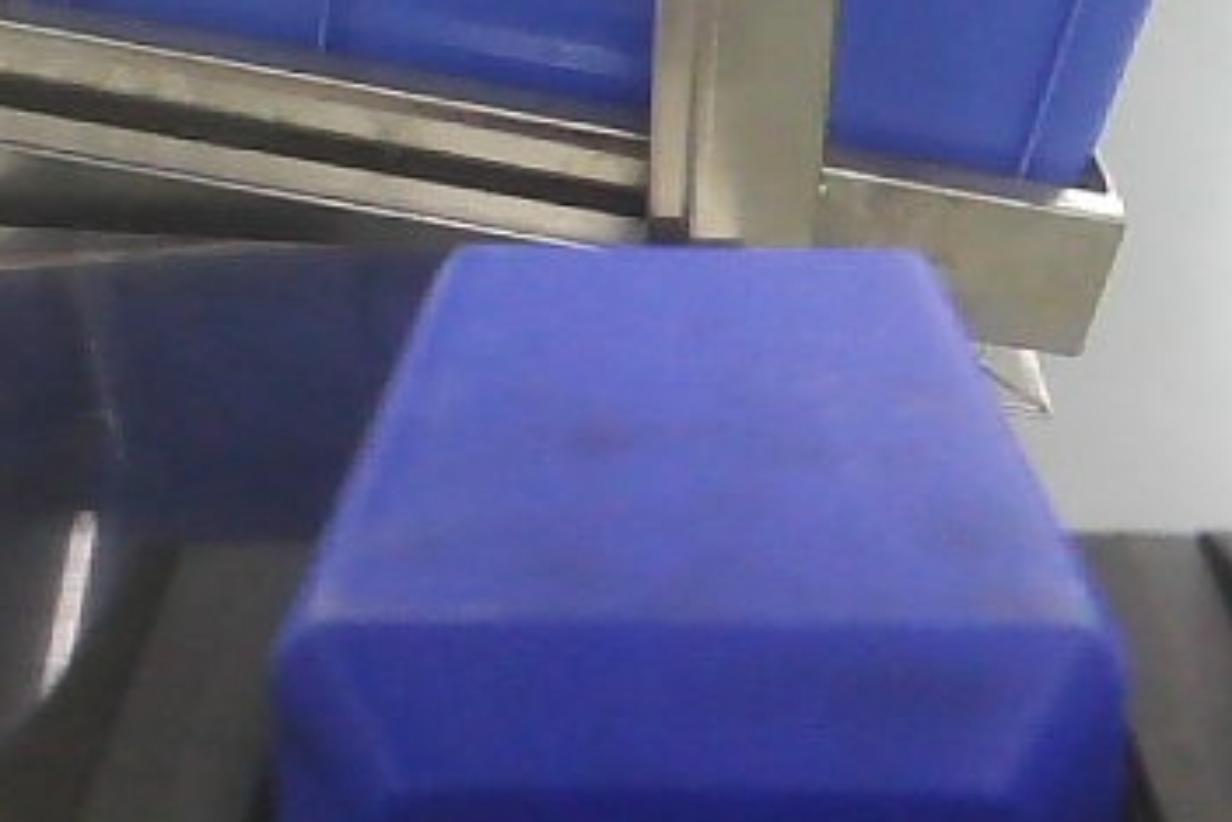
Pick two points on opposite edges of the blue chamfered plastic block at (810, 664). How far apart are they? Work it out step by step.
Actual size ≈ 3.9 cm
Opposite edges: (278, 664), (1121, 664)
Size in pixels = 1121 − 278 = 843 px
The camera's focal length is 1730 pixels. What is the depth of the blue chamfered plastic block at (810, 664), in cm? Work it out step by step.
Depth = focal length × actual size / size in pixels = 1730 × 3.9 / 843 = 8.0 cm
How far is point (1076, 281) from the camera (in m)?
0.705
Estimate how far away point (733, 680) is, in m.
0.078
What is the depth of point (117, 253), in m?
0.622
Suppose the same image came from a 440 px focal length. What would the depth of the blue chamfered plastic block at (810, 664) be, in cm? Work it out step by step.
Depth = focal length × actual size / size in pixels = 440 × 3.9 / 843 = 2.0 cm
